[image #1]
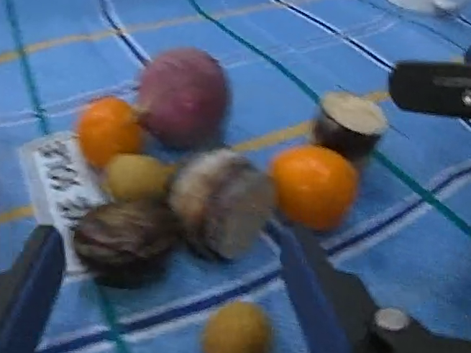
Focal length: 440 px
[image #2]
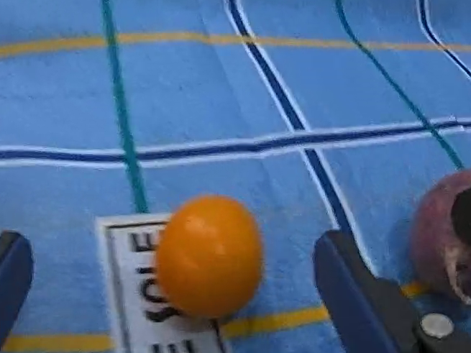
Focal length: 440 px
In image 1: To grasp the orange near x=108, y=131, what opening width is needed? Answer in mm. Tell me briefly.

Probably around 31 millimeters.

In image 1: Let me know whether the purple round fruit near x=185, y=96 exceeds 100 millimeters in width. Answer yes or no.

No

